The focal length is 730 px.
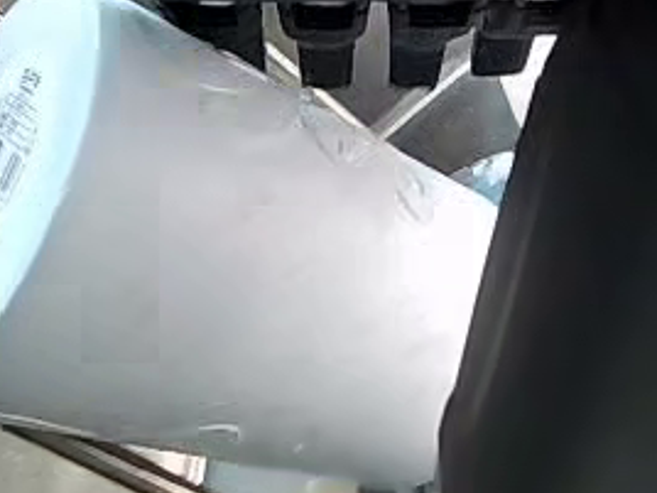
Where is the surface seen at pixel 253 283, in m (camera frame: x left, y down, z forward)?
(0.011, 0.005, 0.112)

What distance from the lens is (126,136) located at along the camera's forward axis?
0.101 meters

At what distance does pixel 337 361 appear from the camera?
0.116 m

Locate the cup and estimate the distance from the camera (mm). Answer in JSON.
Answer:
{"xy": [170, 251], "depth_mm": 106}

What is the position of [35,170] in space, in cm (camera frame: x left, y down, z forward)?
(4.0, -1.1, 10.1)

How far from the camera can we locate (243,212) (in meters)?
0.111

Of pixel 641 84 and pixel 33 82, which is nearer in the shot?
pixel 641 84

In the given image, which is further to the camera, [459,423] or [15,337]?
[15,337]

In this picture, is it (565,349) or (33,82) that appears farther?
(33,82)

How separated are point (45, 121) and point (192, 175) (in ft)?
0.070

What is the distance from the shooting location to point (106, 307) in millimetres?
103

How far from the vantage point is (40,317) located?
0.098 m

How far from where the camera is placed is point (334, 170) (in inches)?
4.54

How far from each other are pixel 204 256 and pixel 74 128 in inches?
1.00

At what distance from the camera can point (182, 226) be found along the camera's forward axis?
10.7cm

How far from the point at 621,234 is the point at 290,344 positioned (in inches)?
2.85

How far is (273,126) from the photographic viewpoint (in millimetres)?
111
